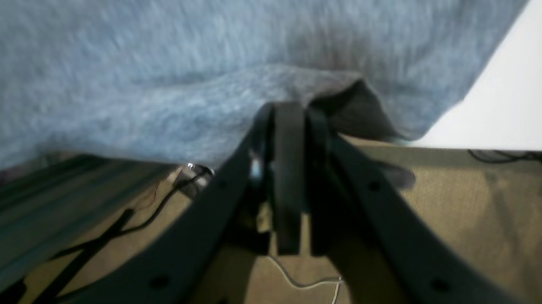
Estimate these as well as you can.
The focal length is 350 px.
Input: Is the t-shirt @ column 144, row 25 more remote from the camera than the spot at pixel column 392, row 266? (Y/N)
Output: Y
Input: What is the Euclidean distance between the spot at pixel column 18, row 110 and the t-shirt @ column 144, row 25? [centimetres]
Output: approx 6.7 cm
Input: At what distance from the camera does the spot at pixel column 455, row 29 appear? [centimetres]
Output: 12.0 cm from the camera.
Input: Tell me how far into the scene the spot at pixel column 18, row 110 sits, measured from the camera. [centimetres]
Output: Around 15.3 cm.
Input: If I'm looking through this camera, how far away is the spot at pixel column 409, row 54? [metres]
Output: The camera is 0.125 m from the spot at pixel column 409, row 54.
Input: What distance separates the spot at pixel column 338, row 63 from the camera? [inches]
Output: About 5.1 in.
